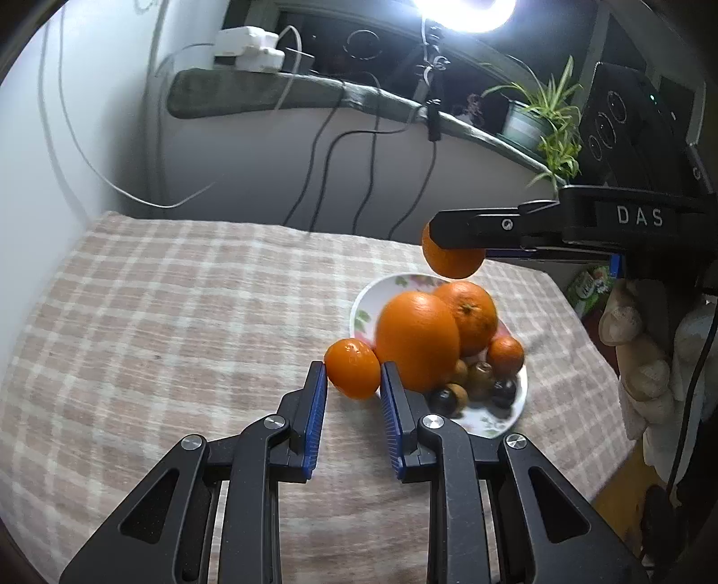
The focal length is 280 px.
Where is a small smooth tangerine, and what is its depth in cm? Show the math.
Pixel: (352, 369)
Edge pixels: (334, 343), (373, 394)
Size in the image = sqrt((373 - 334)^2 + (394 - 343)^2) = 64 px
Real size: about 2.8 cm
Distance = focal length * real size / size in the image = 280 * 2.8 / 64 = 12.2 cm
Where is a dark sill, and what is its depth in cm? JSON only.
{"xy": [269, 92], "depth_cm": 31.6}
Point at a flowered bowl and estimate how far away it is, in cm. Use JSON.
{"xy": [364, 306], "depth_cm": 23.4}
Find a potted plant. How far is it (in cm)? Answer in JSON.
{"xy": [539, 121], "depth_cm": 39.8}
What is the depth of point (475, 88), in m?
0.827
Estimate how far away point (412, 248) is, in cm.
38.6
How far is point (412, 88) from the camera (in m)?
0.386
